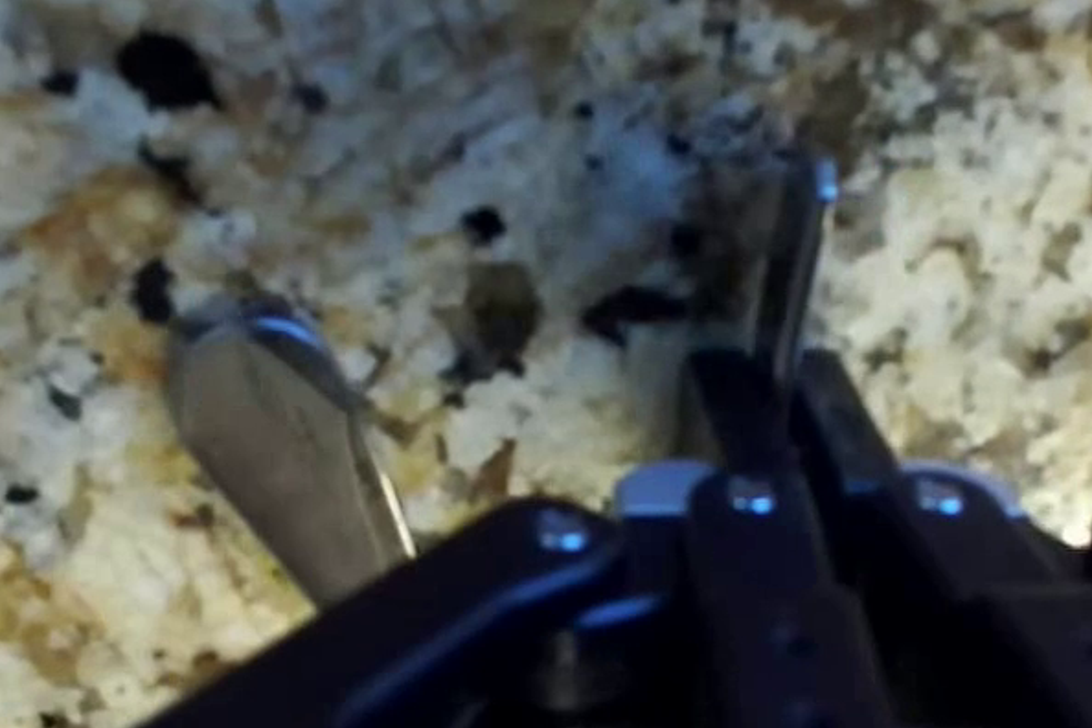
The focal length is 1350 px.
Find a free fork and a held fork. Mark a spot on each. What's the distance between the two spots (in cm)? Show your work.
Free fork: at (280, 447), depth: about 16.6 cm
Held fork: at (798, 273), depth: about 16.0 cm
Offset in the image plane: about 6.6 cm
Depth offset = 16.6 - 16.0 = 0.6 cm
Distance = sqrt(offset in the image plane^2 + depth offset^2) = sqrt(6.6^2 + 0.6^2) = 6.6 cm
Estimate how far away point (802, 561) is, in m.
0.12
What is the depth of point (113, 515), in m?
0.17
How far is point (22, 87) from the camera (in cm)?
15.3
